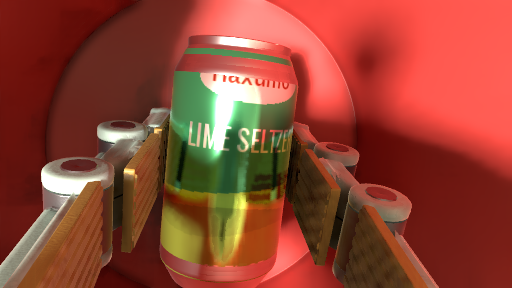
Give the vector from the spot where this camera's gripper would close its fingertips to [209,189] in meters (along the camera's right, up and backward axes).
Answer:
(-0.007, -0.014, 0.029)

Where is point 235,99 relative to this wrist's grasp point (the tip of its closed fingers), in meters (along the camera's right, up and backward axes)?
(0.005, 0.026, 0.034)

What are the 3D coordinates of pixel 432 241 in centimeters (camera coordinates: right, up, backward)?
(9.2, -5.1, -20.1)

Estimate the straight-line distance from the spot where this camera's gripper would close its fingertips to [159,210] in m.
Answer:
0.080

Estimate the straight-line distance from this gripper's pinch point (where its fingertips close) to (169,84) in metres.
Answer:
0.073

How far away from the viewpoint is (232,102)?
165 millimetres

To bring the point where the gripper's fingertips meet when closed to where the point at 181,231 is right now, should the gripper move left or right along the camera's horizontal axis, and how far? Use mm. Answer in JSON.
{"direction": "left", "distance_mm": 20}

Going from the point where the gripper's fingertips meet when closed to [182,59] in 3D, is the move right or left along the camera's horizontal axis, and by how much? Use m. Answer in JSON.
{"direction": "left", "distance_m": 0.020}

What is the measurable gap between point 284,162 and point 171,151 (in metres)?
0.054

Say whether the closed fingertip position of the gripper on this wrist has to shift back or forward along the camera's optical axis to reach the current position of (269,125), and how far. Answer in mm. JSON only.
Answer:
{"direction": "back", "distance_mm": 27}

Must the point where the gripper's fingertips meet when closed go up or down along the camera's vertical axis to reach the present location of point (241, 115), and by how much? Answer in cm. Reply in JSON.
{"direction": "up", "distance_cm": 1.9}

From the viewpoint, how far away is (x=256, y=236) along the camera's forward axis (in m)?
0.180

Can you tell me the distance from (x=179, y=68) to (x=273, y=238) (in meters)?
0.094

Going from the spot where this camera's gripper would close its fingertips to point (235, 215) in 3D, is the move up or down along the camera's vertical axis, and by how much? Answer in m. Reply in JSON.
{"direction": "down", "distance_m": 0.026}

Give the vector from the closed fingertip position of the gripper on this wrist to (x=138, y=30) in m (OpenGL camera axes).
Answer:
(-0.057, 0.075, -0.034)

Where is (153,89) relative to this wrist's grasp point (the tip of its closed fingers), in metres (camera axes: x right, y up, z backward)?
(-0.050, 0.040, -0.040)

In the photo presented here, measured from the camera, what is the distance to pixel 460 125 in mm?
186

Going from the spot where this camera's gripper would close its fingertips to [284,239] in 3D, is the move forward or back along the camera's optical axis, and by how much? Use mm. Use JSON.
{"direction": "forward", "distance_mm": 73}

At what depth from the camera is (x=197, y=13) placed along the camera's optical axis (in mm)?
239

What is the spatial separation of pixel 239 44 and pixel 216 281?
107mm
